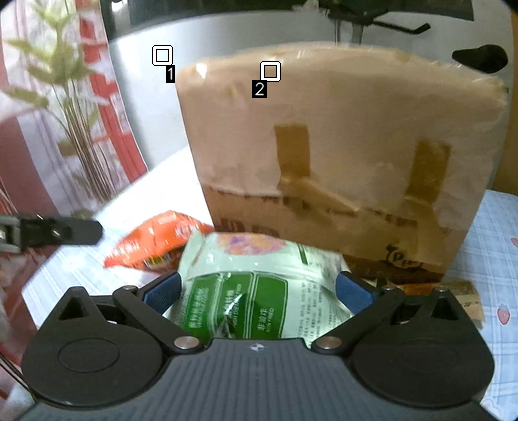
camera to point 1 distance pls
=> It's roughly 88.1cm from the lens.
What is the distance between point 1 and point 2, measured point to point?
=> My estimate is 106.4cm.
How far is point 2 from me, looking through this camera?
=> About 15.5cm.
